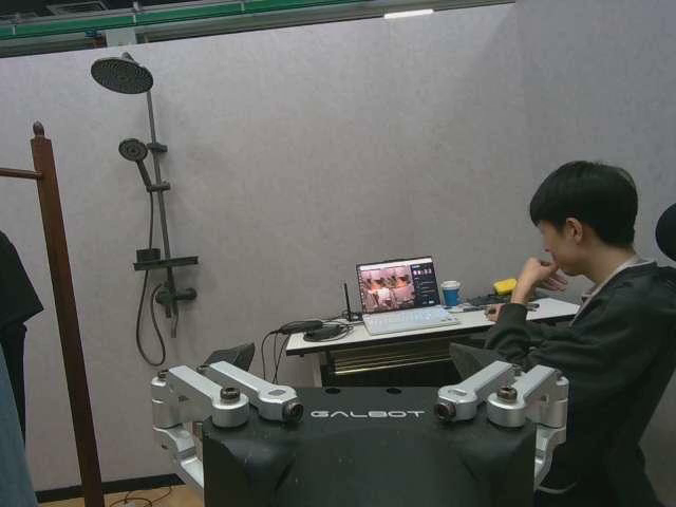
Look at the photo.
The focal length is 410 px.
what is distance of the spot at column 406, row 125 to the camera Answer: Its depth is about 201.5 centimeters.
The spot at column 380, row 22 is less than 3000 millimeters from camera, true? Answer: yes
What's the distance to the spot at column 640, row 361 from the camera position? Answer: Estimated at 76.0 centimeters.
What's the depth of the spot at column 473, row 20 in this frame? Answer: Looks like 200.6 centimeters.
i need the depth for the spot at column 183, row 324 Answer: About 201.9 centimeters from the camera.
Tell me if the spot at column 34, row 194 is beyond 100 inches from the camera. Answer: no
